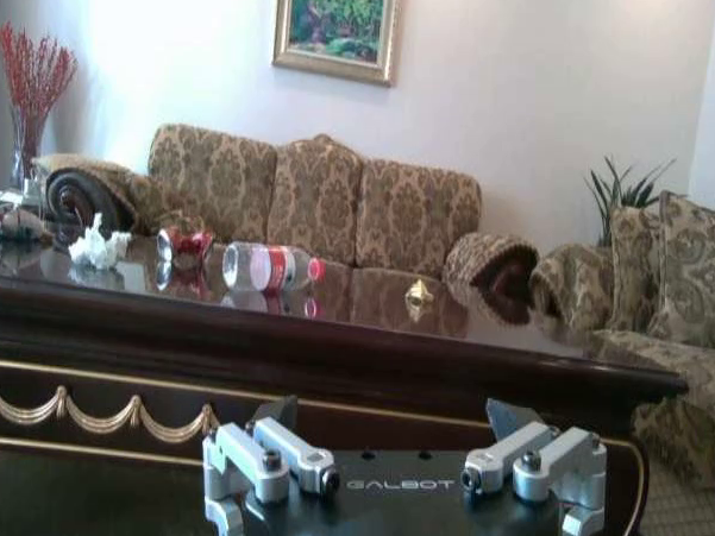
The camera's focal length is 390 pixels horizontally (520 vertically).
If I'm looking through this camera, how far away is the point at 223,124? 2.64 m
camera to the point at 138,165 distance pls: 2.63 m
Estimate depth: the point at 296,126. 2.65 m
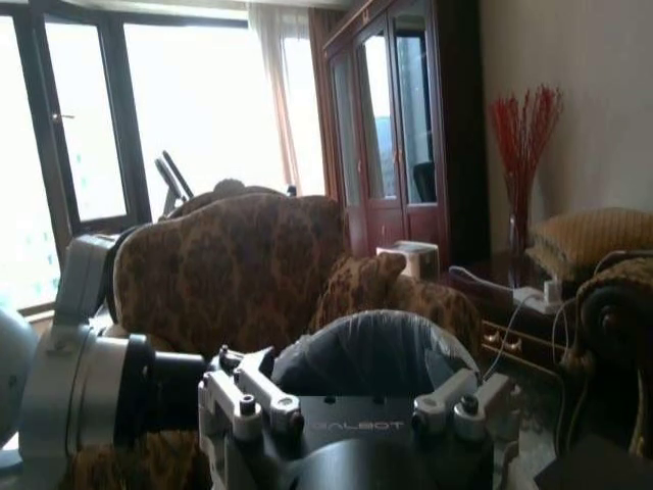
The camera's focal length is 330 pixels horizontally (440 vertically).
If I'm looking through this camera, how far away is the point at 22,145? 2.69 m
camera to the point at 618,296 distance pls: 1.00 m
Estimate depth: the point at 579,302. 1.10 m
